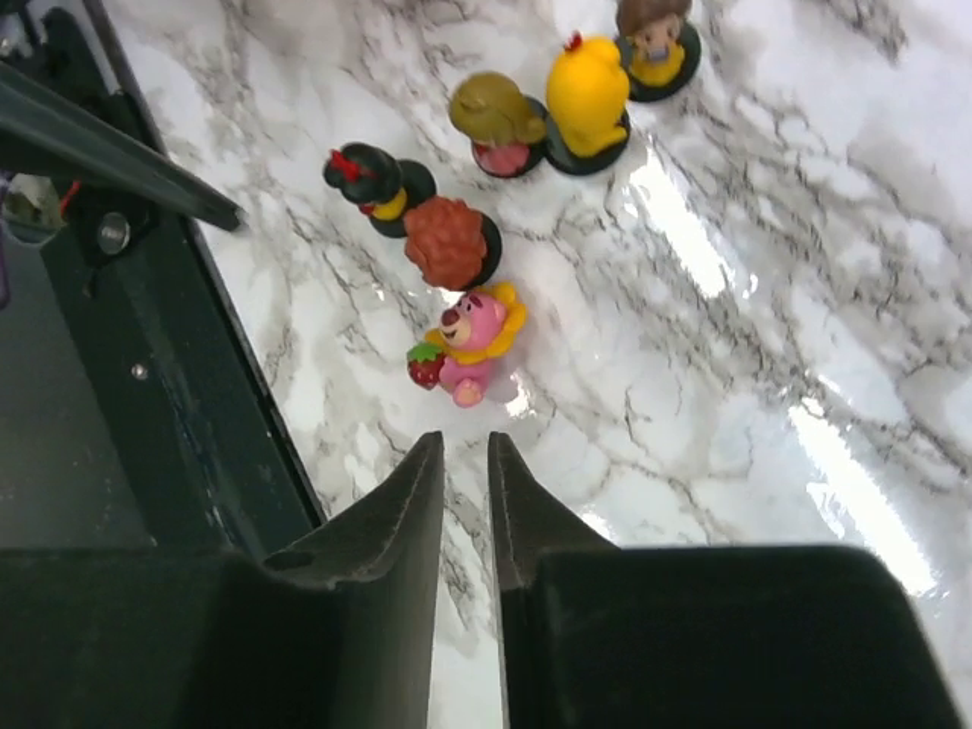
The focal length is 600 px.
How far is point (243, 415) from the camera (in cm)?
38.8
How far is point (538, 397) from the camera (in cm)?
32.1
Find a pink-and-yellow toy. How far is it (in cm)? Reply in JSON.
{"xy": [457, 356], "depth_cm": 29.8}
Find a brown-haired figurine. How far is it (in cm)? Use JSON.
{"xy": [453, 243], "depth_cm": 28.4}
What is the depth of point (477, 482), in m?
0.333
